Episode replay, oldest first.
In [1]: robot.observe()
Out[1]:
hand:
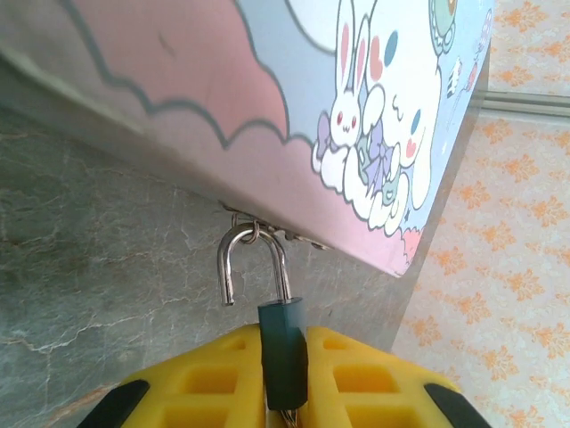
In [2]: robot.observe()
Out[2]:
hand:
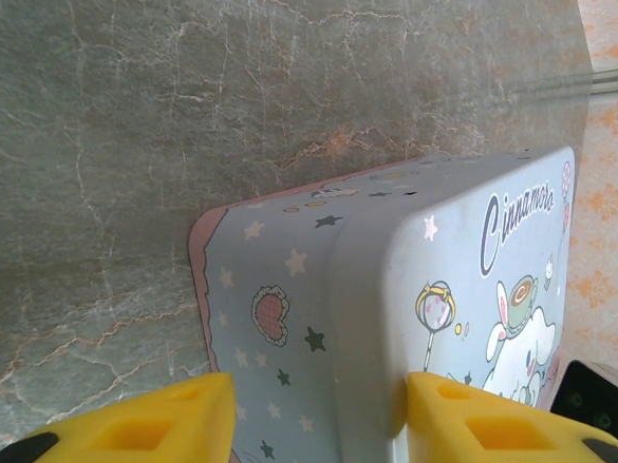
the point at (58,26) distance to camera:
10.1 centimetres
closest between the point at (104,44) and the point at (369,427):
the point at (369,427)
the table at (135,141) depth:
11.7 centimetres
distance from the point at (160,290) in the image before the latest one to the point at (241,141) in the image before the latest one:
11.0 centimetres
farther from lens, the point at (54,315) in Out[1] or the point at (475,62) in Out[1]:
the point at (475,62) in Out[1]
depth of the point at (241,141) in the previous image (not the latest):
5.4 centimetres
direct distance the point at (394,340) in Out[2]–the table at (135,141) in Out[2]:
8.8 centimetres
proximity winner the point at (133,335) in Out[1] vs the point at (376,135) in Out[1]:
the point at (376,135) in Out[1]
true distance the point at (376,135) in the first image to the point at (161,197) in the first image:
8.3 centimetres
